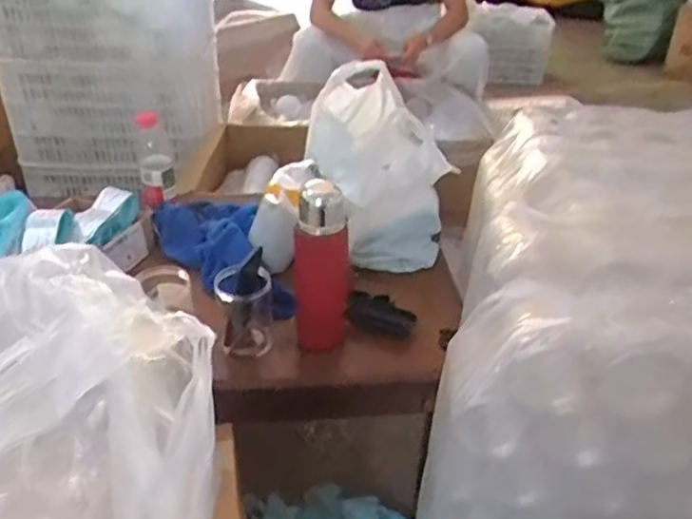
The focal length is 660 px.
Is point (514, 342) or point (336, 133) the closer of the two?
point (514, 342)

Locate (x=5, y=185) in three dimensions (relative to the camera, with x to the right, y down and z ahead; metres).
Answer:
(-0.676, -0.146, 1.302)

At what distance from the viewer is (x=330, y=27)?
93.51 inches

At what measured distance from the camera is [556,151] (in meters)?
0.956

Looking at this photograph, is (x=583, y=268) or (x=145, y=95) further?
(x=145, y=95)

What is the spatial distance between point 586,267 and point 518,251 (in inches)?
2.89

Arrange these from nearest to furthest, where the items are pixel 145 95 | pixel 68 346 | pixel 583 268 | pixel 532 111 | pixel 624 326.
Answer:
pixel 68 346 < pixel 624 326 < pixel 583 268 < pixel 532 111 < pixel 145 95

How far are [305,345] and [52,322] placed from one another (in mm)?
581

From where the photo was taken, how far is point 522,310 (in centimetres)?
66.9

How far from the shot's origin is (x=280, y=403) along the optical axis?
96.0 cm

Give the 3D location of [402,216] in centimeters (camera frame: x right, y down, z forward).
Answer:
(9.8, -7.5, 113.6)

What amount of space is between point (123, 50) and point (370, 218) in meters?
0.973

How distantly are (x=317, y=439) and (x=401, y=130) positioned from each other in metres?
0.643

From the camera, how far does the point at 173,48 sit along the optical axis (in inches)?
67.08

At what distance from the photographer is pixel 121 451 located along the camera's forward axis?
1.855ft

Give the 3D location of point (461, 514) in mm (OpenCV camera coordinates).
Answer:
(130, 288, 742)

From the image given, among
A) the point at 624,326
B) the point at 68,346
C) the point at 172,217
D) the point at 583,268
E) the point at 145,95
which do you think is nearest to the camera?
the point at 68,346

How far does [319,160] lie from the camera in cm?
127.0

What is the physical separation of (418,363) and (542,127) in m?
0.438

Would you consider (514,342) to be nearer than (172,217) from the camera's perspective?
Yes

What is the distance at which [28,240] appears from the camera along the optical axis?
105.6cm

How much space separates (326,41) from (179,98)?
749 mm

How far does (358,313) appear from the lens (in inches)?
42.24
